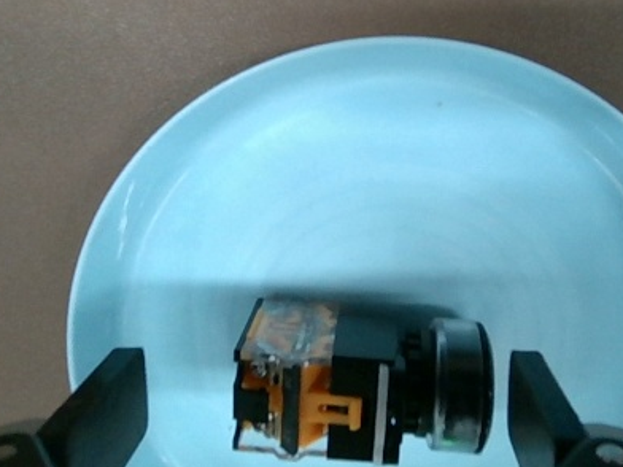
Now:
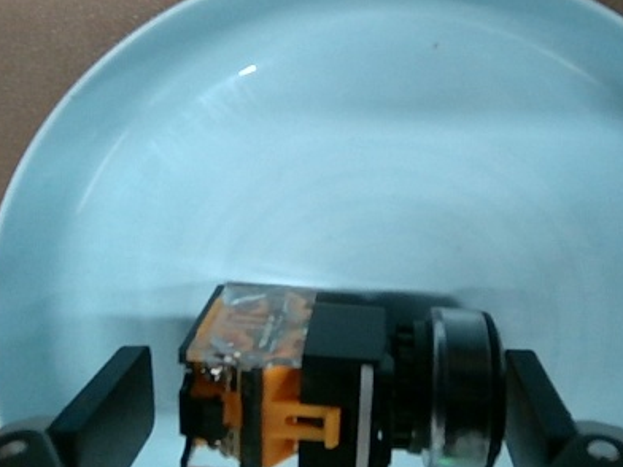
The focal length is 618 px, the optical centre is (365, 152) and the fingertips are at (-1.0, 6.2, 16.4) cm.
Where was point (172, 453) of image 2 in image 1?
[225, 433]
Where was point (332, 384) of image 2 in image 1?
[356, 379]
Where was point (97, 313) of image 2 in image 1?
[159, 304]
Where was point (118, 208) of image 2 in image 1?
[178, 233]
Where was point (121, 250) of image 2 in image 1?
[180, 262]
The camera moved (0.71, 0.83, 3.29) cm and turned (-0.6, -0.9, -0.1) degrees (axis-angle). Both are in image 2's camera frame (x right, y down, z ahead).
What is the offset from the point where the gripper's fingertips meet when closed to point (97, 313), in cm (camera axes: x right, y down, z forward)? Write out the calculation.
In image 1: (159, 304)
Lens distortion: small
With the camera's turn undone = (159, 304) rotated by (0.6, 0.9, 0.1) degrees = (170, 296)
Disparity in x = 170 − 97 = 73 px
Pixels from centre = 170 − 365 = -195 px
Depth = (focal length × move right − pixels from centre × move ahead) / disparity = (618 × 0.71 − (-195) × 3.29) / 73 = (438.78 − (-641.55)) / 73 = 1080.33 / 73 = 14.8 cm
Right of the camera = (x − centre x) × depth / focal length = (97 − 365) × 14.8 / 618 = -6.4 cm
Down from the camera = (y − centre y) × depth / focal length = (313 − 152) × 14.8 / 618 = 3.9 cm
Offset = (right, down, depth) − fingertips = (-6.4, 3.9, 14.8) − (-1.0, 6.2, 16.4) = (-5.4, -2.3, -1.6) cm
Between the fingers? no
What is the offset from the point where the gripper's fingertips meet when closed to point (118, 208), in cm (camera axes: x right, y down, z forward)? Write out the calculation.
In image 1: (178, 233)
Lens distortion: small
With the camera's turn undone = (178, 233) rotated by (0.6, 0.9, 0.1) degrees = (189, 226)
Disparity in x = 189 − 118 = 71 px
Pixels from centre = 189 − 365 = -176 px
Depth = (focal length × move right − pixels from centre × move ahead) / disparity = (618 × 0.71 − (-176) × 3.29) / 71 = (438.78 − (-579.04)) / 71 = 1017.82 / 71 = 14.3 cm
Right of the camera = (x − centre x) × depth / focal length = (118 − 365) × 14.3 / 618 = -5.7 cm
Down from the camera = (y − centre y) × depth / focal length = (208 − 152) × 14.3 / 618 = 1.3 cm
Offset = (right, down, depth) − fingertips = (-5.7, 1.3, 14.3) − (-1.0, 6.2, 16.4) = (-4.7, -4.9, -2.1) cm
Between the fingers? no
